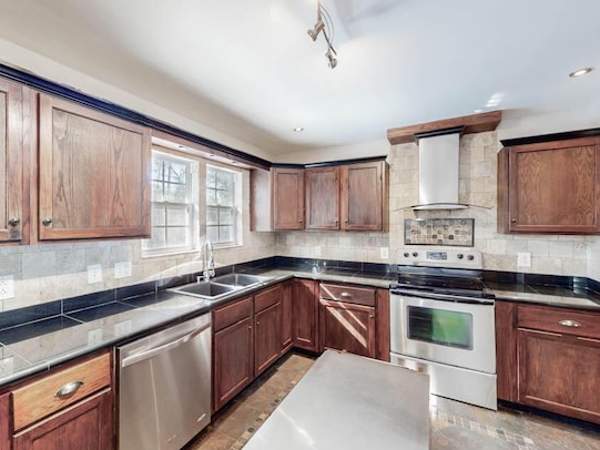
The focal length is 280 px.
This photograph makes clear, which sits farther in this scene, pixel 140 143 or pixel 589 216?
pixel 589 216

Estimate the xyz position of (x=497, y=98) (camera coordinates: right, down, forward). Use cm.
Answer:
(158, -103, 236)

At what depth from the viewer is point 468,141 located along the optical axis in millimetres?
2977

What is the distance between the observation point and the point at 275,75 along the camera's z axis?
186cm

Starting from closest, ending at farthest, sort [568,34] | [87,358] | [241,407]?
1. [87,358]
2. [568,34]
3. [241,407]

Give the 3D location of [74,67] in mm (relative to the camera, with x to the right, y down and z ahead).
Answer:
(-1414, -991, 1644)

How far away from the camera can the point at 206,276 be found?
2.53 m

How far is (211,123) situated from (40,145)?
1570 mm

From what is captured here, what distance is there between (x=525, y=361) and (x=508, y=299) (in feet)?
1.57

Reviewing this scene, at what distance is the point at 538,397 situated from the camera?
228 cm

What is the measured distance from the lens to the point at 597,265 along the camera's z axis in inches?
98.4

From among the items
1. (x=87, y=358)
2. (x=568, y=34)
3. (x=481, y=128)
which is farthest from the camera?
(x=481, y=128)

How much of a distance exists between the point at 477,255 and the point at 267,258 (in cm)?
234

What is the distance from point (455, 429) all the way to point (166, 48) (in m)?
3.19

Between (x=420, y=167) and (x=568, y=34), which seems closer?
(x=568, y=34)

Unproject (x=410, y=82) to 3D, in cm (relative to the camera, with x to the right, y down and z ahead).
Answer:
(78, -102, 204)

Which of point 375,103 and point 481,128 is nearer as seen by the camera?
point 375,103

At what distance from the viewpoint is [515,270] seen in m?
2.84

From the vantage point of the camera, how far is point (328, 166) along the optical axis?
3.37 metres

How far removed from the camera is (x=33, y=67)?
1.48 m

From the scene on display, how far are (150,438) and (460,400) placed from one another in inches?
94.1

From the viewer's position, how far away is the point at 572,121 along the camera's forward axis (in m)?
2.66

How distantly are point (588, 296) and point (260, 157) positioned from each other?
3.25 metres
